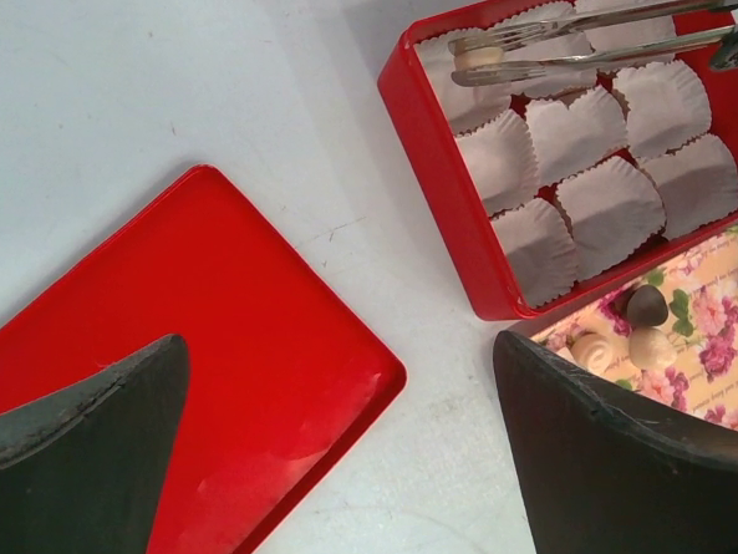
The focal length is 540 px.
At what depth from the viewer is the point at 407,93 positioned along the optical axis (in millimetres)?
350

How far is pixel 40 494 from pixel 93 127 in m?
0.321

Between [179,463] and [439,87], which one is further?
[439,87]

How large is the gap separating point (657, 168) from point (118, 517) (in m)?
0.434

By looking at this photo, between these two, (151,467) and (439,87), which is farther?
(439,87)

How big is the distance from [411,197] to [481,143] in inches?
2.50

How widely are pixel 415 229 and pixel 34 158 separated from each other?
254 mm

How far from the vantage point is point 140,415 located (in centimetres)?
11.0

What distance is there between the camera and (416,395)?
0.370m

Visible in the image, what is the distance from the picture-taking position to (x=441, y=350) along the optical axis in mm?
378

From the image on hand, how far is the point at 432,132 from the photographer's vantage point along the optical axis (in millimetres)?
341

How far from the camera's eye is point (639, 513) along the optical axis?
3.05 inches

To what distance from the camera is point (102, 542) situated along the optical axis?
9.4 cm

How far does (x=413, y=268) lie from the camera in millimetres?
380

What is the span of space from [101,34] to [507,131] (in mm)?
286

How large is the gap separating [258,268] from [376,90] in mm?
156

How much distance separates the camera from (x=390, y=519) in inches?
14.02

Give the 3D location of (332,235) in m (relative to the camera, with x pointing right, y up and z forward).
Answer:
(-0.025, 0.028, 0.368)

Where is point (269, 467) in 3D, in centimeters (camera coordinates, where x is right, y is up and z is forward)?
(-6.4, -12.2, 33.9)

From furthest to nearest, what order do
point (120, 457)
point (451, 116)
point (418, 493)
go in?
point (451, 116) → point (418, 493) → point (120, 457)

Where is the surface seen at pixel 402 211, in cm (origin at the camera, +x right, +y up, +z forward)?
(2.3, 4.7, 38.3)

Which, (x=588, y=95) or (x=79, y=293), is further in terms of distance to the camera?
(x=588, y=95)

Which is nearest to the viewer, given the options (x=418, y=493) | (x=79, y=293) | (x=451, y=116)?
(x=79, y=293)
